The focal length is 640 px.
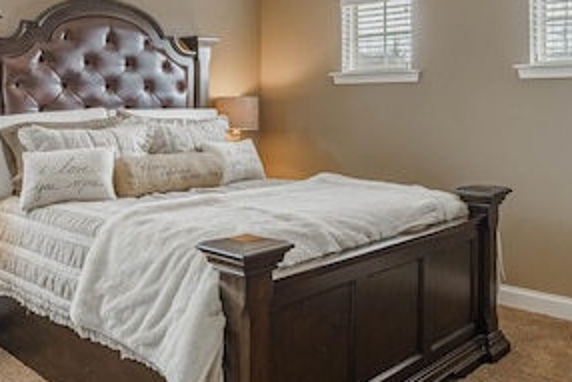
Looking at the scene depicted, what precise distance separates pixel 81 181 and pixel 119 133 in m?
0.56

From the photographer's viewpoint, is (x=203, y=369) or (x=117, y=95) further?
(x=117, y=95)

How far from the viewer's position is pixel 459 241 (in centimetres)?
308

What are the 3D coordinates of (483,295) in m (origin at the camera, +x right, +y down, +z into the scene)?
(0.98, 0.50, 3.26)

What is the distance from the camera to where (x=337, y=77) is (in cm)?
480

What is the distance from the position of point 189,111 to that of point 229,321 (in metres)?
2.78

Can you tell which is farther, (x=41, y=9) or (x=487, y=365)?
(x=41, y=9)

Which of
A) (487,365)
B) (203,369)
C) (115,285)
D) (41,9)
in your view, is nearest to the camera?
(203,369)

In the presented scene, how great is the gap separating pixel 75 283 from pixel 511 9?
2.96 m

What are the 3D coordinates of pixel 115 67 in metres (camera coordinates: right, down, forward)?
(-1.14, -0.84, 4.20)

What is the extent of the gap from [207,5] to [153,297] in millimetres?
3222

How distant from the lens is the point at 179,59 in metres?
4.60

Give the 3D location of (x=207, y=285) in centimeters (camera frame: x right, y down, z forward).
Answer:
(-25, 28, 206)

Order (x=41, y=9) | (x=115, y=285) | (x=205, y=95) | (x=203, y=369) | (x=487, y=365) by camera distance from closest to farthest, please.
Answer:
(x=203, y=369) < (x=115, y=285) < (x=487, y=365) < (x=41, y=9) < (x=205, y=95)

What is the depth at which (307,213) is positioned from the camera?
2633mm

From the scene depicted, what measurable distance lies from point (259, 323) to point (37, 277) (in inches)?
53.0

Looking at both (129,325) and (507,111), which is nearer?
(129,325)

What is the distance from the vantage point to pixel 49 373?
9.93 feet

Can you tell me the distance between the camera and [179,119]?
4.35 metres

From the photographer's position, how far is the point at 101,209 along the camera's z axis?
2.94 meters

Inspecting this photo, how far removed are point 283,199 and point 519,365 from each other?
55.3 inches

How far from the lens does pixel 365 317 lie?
8.33 feet

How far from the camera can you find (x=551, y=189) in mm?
3844
